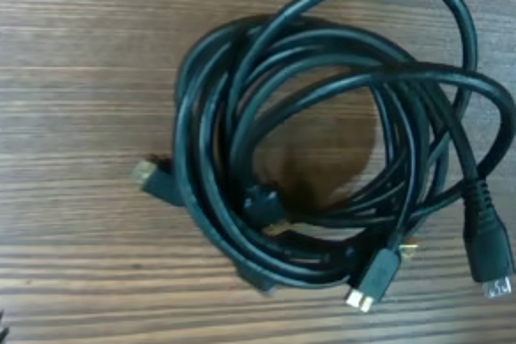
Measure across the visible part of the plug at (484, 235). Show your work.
Physical span ≈ 4.3 cm
Endpoints: (472, 184), (499, 295)
Span in the image = √((499 − 472)² + (295 − 184)²) = 114 px
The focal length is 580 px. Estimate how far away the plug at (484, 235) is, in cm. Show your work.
Distance from the camera = focal length × physical span / span in the image = 580 × 4.3 / 114 = 21.9 cm
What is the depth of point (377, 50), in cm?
21.3
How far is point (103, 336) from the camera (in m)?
0.258
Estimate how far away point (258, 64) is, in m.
0.210
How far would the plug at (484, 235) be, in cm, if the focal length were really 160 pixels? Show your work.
Distance from the camera = focal length × physical span / span in the image = 160 × 4.3 / 114 = 6.0 cm
